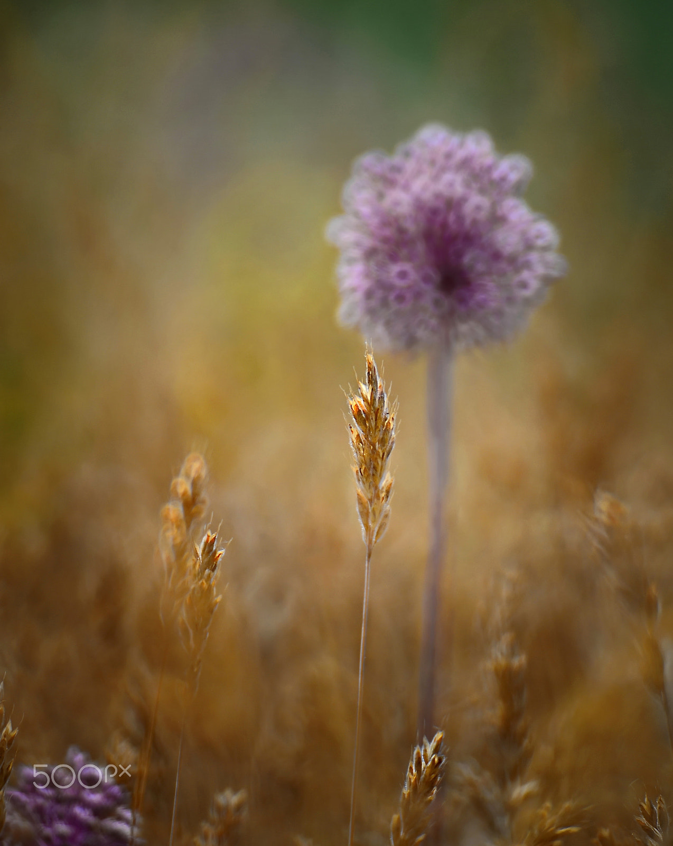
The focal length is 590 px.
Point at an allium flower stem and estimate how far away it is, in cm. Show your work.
Pixel: (437, 521)
Opposite edges: (423, 734), (444, 342)
Apparent span = sqrt((444 - 423)^2 + (734 - 342)^2) = 393 px
Physical span: about 10.6 cm
Depth = focal length * physical span / apparent span = 590 * 10.6 / 393 = 15.9 cm
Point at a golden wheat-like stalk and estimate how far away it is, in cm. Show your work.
Pixel: (372, 452)
Opposite edges: (368, 351), (370, 552)
Apparent span = sqrt((370 - 368)^2 + (552 - 351)^2) = 201 px
Physical span: about 3.6 cm
Depth = focal length * physical span / apparent span = 590 * 3.6 / 201 = 10.6 cm
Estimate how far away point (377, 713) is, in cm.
17.6
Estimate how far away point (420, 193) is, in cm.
16.2
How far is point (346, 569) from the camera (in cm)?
22.9
